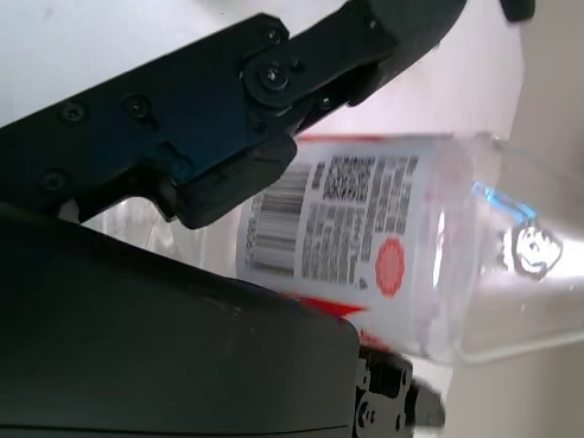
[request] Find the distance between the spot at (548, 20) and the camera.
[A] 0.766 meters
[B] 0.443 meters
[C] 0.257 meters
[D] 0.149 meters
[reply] A
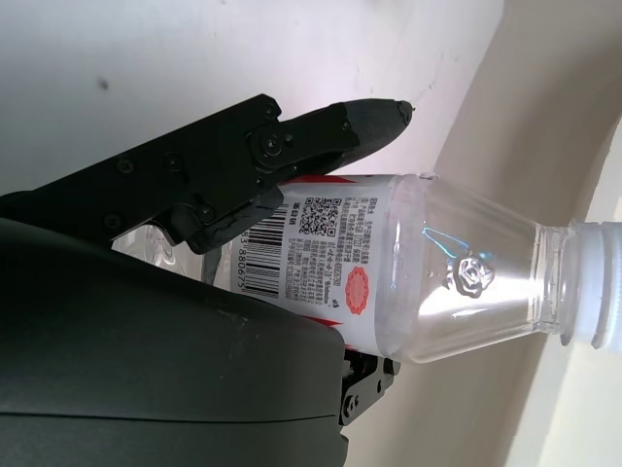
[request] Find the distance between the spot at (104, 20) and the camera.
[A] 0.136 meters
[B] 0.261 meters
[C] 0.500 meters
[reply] A
